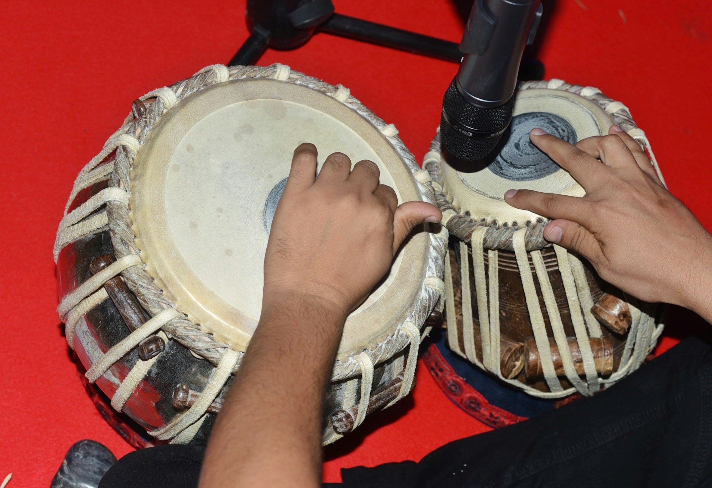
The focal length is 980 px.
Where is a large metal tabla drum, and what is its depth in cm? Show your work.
Position in the image: (213, 241)
Opposite edges: (71, 344), (398, 139)
Apparent size = sqrt((398 - 71)**2 + (344 - 139)**2) = 386 px
Physical size ~ 27.2 cm
Distance = focal length * physical size / apparent size = 980 * 27.2 / 386 = 69.1 cm
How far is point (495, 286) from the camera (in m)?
0.799
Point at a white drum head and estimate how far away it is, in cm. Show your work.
Position in the image: (240, 196)
Opposite edges: (140, 149), (420, 286)
Apparent size = sqrt((420 - 140)**2 + (286 - 149)**2) = 312 px
Physical size ~ 22.0 cm
Distance = focal length * physical size / apparent size = 980 * 22.0 / 312 = 69.1 cm
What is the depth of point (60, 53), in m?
0.968
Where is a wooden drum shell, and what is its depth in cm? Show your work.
Position in the image: (519, 305)
Opposite edges: (452, 280), (624, 337)
Apparent size = sqrt((624 - 452)**2 + (337 - 280)**2) = 181 px
Physical size ~ 14.9 cm
Distance = focal length * physical size / apparent size = 980 * 14.9 / 181 = 80.7 cm
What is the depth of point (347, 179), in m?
0.689
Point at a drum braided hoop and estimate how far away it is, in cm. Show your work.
Position in the image: (125, 232)
Opposite edges: (79, 172), (441, 269)
Apparent size = sqrt((441 - 79)**2 + (269 - 172)**2) = 375 px
Physical size ~ 26.6 cm
Distance = focal length * physical size / apparent size = 980 * 26.6 / 375 = 69.5 cm
